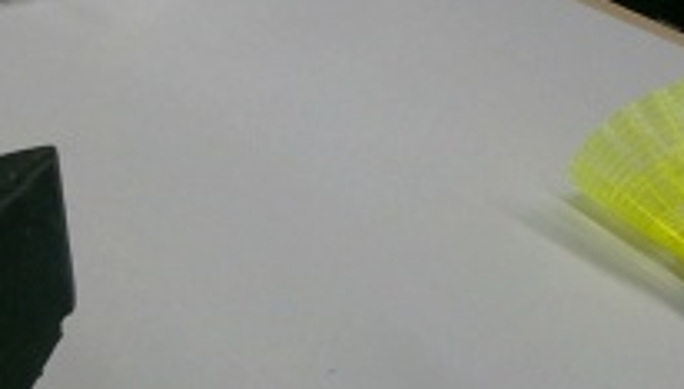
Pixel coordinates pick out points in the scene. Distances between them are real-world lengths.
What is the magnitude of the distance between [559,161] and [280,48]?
141 mm

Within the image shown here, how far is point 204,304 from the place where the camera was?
0.692ft

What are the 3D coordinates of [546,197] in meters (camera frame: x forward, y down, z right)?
(0.286, 0.001, 0.081)

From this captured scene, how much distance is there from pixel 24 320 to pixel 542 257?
0.206 m

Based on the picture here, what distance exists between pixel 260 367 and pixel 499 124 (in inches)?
6.96

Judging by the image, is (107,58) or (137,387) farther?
(107,58)

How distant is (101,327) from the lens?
0.651 ft

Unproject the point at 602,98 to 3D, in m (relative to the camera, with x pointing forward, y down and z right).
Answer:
(0.370, -0.050, 0.136)

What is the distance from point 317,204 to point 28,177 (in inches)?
7.12

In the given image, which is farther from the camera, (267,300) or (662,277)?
(662,277)

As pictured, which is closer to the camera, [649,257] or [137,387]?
[137,387]

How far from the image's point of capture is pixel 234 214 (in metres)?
0.245

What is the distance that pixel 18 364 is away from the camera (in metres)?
0.077

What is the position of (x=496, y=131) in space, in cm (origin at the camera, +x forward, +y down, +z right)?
(32.0, -2.8, 6.9)

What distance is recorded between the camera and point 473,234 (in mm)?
259

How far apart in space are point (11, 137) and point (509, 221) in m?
0.181

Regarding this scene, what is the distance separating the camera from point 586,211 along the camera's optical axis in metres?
0.284

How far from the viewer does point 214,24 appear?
1.164ft

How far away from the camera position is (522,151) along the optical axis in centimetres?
31.2

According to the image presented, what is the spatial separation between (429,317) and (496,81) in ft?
0.571

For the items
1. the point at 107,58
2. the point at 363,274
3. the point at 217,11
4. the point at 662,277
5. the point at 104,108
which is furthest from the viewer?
the point at 217,11

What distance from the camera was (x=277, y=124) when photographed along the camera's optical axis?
29.2 cm

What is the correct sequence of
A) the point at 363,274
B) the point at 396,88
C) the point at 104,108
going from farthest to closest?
the point at 396,88 → the point at 104,108 → the point at 363,274
